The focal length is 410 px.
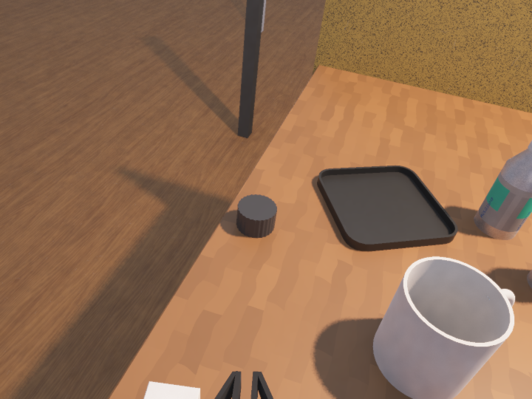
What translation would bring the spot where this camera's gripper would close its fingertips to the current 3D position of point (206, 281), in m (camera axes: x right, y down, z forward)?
(-0.056, 0.019, 0.283)

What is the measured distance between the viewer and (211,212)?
1.632 m

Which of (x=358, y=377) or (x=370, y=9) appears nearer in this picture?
(x=358, y=377)

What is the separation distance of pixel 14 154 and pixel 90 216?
54.9 cm

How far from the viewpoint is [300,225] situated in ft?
1.706

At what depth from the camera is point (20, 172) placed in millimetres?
1697

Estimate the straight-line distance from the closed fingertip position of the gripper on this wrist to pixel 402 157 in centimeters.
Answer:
57.6

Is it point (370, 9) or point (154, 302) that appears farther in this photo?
point (154, 302)

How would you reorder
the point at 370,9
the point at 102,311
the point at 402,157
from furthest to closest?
the point at 102,311
the point at 370,9
the point at 402,157

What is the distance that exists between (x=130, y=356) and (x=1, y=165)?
1081mm

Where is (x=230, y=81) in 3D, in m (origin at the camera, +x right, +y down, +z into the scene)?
(-0.216, -0.724, 2.550)

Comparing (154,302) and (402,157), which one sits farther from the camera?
(154,302)

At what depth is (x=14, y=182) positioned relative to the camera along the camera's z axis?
164.9 cm

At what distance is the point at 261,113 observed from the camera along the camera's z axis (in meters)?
2.277

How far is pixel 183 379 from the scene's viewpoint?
357mm

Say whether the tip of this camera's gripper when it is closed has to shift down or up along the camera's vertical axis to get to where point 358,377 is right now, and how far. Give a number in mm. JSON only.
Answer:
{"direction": "down", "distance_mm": 93}

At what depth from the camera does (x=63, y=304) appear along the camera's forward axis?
1253 millimetres

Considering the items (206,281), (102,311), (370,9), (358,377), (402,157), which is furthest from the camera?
(102,311)

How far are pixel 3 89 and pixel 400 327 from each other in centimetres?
247.8

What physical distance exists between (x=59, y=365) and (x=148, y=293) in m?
0.309

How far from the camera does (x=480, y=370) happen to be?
393 millimetres

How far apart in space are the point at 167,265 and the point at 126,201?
37.8 cm

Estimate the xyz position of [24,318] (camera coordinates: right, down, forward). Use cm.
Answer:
(-70.0, 34.6, 120.4)

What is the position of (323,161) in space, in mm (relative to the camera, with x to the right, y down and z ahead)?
(89, -58, 635)

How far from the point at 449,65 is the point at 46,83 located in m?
2.185

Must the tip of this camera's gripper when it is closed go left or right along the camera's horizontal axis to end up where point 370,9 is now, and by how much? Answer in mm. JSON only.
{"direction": "right", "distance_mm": 216}

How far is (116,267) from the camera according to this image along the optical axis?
137.8 cm
